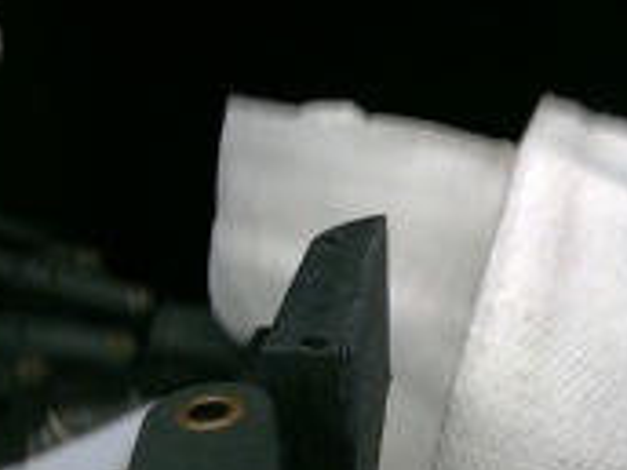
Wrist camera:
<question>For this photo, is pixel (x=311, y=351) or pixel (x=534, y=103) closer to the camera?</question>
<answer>pixel (x=311, y=351)</answer>
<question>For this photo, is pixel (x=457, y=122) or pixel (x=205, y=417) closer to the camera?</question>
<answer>pixel (x=205, y=417)</answer>
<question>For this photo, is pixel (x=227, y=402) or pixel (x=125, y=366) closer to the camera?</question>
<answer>pixel (x=227, y=402)</answer>
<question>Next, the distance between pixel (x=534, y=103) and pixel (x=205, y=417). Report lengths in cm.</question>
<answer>158.7 cm</answer>
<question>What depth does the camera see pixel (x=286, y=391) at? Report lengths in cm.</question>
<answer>7.8 cm</answer>
